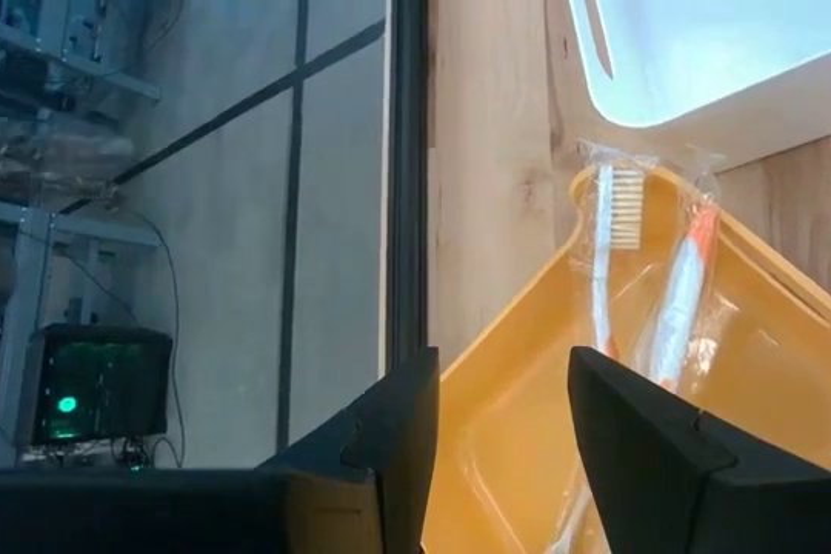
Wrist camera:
Which way, up or down in the wrist camera picture, should the jaws move so they point straight at the yellow tray seen at 810,383? down
From the fingertips, how far forward (along the gripper axis) is the yellow tray seen at 810,383 in centimetres? Just the number. 7.8
How much lateral travel brings the tool tip in line with the yellow tray seen at 810,383 in centimetres? Just the number. Count right as positive. +12.9
